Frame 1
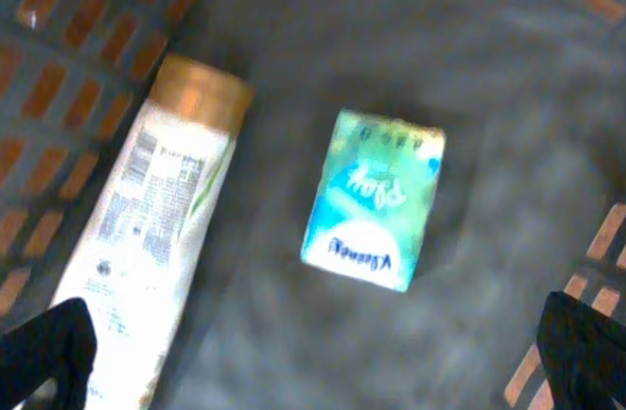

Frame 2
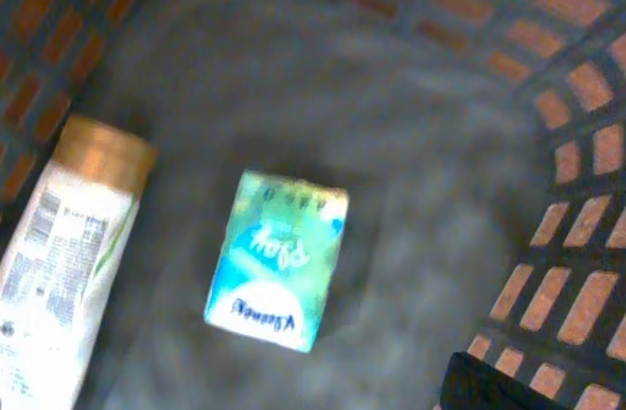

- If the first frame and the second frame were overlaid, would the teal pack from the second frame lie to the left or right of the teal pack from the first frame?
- Left
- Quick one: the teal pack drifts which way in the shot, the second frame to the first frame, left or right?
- Right
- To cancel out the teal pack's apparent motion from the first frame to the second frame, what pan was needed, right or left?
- Left
